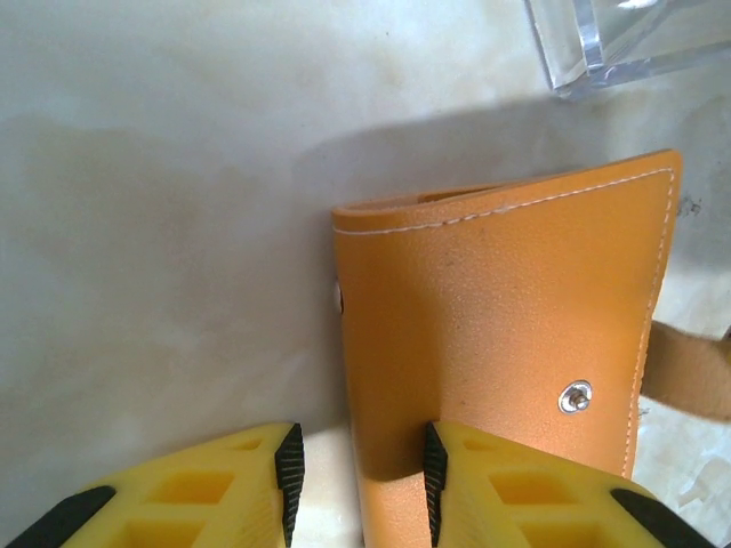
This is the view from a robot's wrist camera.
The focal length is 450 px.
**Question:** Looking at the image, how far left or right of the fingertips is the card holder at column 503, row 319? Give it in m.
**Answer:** 0.027 meters to the right, roughly.

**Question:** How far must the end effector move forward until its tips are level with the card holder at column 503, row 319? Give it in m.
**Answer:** Around 0.006 meters forward.

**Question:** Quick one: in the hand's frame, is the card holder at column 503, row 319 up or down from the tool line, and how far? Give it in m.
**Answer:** You'd move 0.027 meters up.

